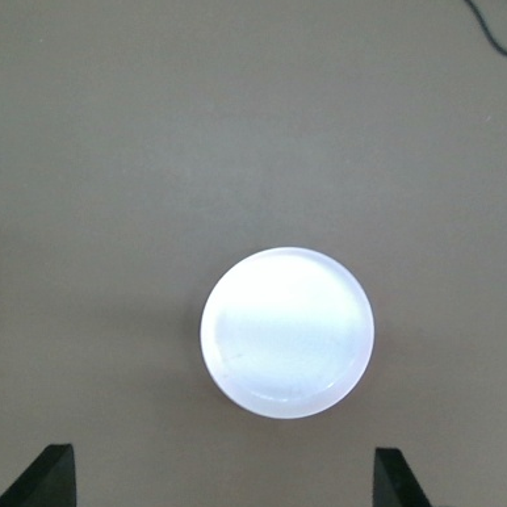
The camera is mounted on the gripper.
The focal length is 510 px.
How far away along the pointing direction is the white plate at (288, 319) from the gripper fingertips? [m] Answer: 0.389 m
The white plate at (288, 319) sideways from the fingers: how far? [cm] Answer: Right by 4.2 cm
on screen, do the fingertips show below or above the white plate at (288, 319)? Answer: Below
